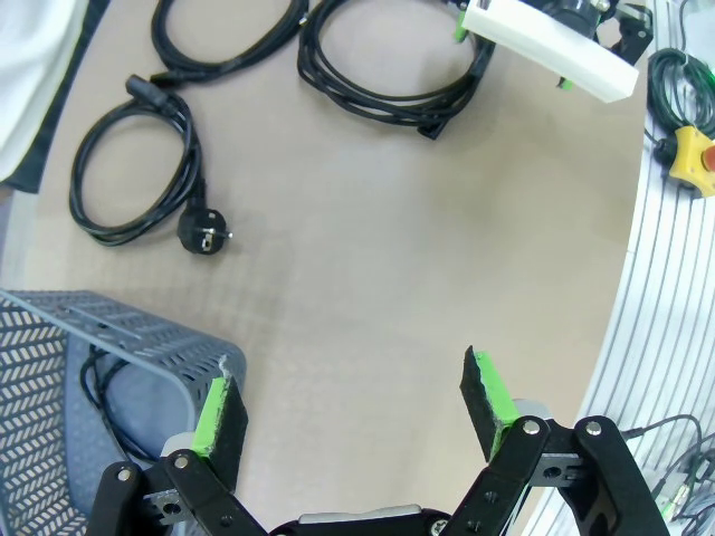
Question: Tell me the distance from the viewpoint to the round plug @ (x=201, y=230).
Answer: 30.1 cm.

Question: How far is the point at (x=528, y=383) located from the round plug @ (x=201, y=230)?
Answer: 30.2 cm.

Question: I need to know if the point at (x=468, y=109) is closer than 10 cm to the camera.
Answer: No.

